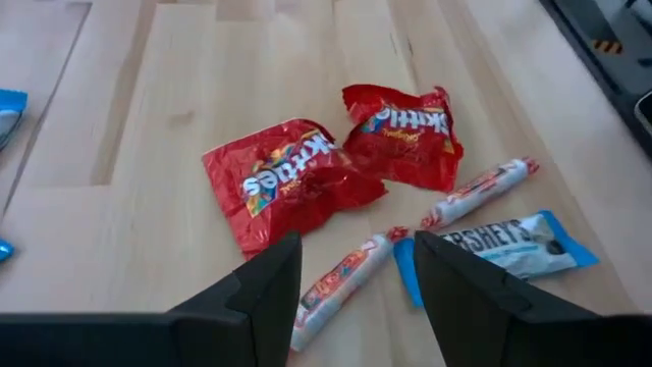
Quick one: lateral offset from the jaws to the pinkish stick at (x=341, y=280)?
Answer:
Approximately 5 millimetres left.
What is the depth value of the pinkish stick at (x=341, y=280)?
Answer:
It's roughly 146 millimetres from the lens.
Tool frame: the pinkish stick at (x=341, y=280)'s up/down offset from the tool axis?
Answer:
You need 33 millimetres down.
